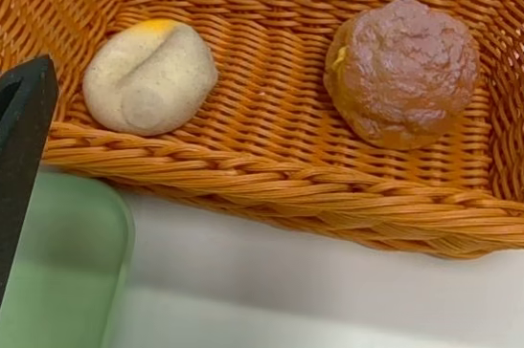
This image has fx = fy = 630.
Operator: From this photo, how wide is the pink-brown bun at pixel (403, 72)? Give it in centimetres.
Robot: About 7.3 cm.
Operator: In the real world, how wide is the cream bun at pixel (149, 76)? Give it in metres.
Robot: It's about 0.067 m across.
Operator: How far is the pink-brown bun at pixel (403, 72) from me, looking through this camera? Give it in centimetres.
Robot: 28.8 cm, roughly.
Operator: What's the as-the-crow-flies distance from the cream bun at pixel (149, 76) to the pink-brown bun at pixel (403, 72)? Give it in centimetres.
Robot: My estimate is 11.9 cm.
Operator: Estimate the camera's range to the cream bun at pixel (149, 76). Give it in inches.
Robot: Estimated at 11.8 in.
